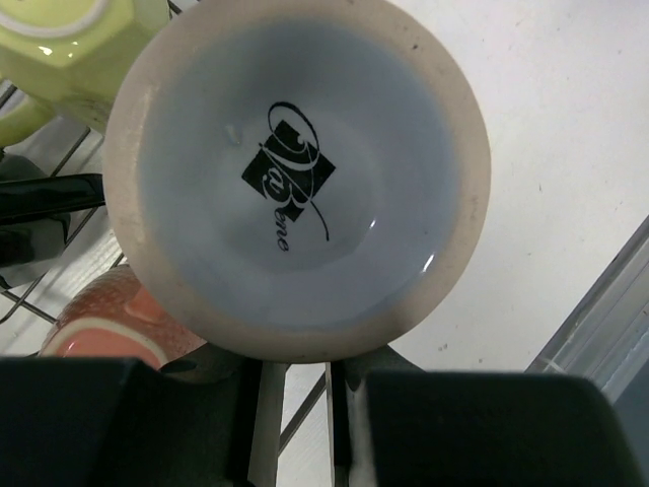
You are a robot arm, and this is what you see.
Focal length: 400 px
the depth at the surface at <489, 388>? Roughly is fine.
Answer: 0.03 metres
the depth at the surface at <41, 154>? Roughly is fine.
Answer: 0.26 metres
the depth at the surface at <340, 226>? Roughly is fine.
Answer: 0.08 metres
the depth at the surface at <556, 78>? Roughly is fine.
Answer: 0.34 metres
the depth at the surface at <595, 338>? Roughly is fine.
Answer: 0.38 metres
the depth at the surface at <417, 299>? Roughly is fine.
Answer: 0.07 metres
